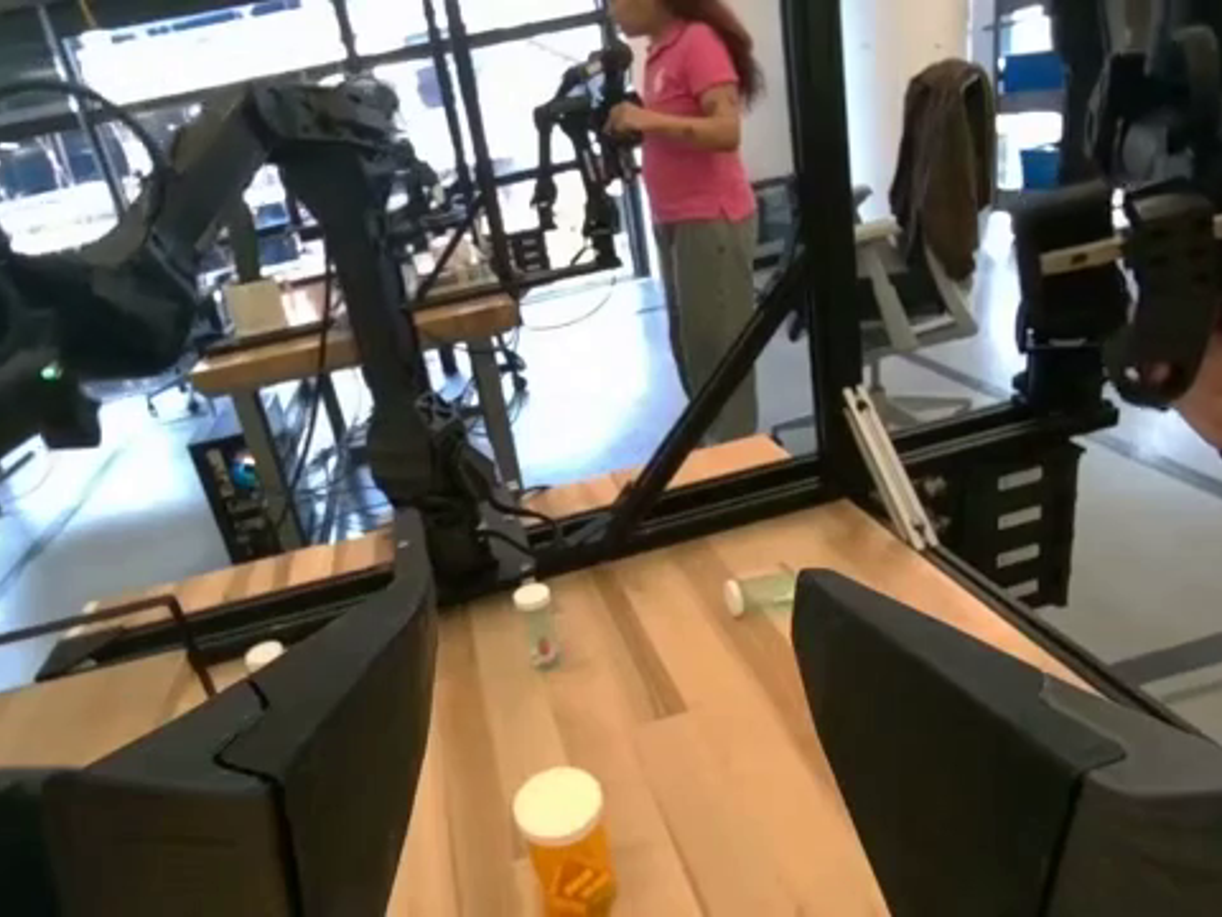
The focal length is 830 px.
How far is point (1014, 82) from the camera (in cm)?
380.1
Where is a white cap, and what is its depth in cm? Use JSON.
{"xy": [561, 798], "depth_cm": 41.4}
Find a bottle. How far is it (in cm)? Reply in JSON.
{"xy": [533, 599], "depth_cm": 61.0}
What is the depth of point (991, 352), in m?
3.072
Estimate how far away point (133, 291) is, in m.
0.409
